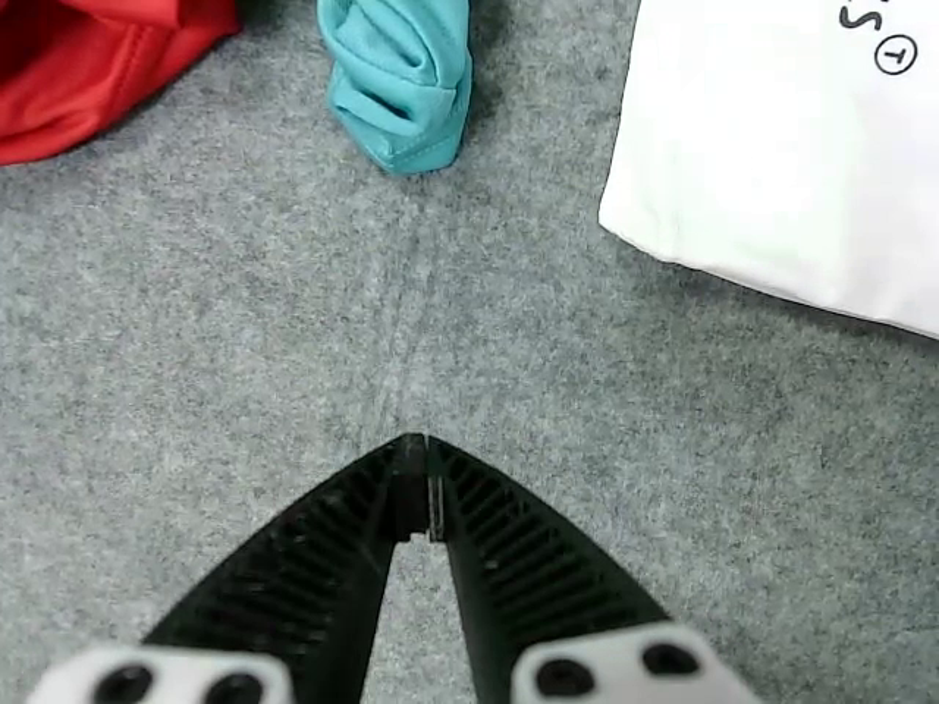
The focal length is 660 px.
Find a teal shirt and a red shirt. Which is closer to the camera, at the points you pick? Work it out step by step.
Teal shirt: at (398, 75), depth ≈ 17.8 cm
Red shirt: at (103, 59), depth ≈ 21.3 cm
Compare the depths: 17.8 < 21.3
Closer: teal shirt
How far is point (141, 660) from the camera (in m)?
0.073
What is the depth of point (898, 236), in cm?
19.5
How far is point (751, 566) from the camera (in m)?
0.220
